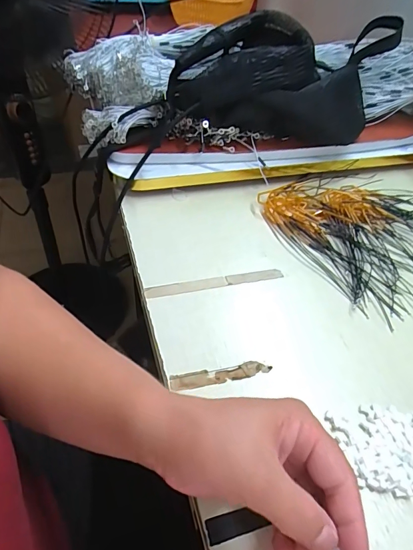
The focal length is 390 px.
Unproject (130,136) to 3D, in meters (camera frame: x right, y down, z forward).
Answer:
(-0.104, -0.188, 0.526)

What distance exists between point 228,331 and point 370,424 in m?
0.14

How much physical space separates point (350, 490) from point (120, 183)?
425 mm

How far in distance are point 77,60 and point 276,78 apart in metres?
0.34

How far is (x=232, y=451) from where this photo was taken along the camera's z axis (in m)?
0.20

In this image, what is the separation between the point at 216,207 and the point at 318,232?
0.445 ft

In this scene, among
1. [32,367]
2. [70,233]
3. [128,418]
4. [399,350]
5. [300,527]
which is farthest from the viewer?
[70,233]

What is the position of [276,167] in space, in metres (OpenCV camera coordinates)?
(0.101, -0.155, 0.555)

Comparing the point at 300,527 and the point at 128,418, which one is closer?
the point at 300,527

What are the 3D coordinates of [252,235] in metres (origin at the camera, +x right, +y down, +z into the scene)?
(0.057, -0.049, 0.473)

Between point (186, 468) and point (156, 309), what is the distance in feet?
0.62

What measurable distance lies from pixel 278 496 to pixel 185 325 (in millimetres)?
185

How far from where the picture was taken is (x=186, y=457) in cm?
20.6

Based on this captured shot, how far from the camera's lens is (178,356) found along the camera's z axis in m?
0.34

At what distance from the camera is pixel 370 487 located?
0.27m

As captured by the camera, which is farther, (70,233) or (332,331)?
(70,233)

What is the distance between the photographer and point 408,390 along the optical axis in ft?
1.08

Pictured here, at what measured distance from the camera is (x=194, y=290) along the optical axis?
399mm

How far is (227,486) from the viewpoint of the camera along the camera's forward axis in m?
0.20

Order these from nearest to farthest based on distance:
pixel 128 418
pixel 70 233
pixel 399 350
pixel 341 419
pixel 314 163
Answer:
pixel 128 418
pixel 341 419
pixel 399 350
pixel 314 163
pixel 70 233

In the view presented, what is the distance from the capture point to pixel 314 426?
0.737ft

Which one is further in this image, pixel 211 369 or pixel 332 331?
pixel 332 331

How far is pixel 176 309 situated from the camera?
0.38m
